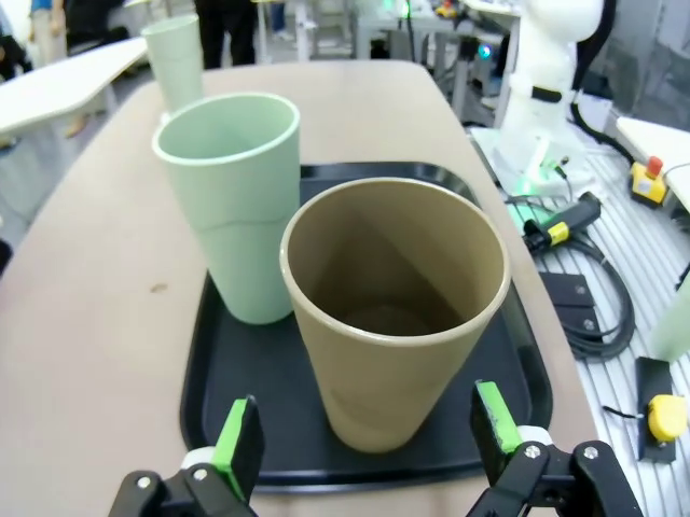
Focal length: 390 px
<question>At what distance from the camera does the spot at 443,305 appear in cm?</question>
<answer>About 20.5 centimetres</answer>
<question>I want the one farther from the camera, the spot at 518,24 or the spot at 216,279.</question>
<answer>The spot at 518,24</answer>
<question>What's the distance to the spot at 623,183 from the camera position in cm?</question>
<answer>About 70.1 centimetres</answer>
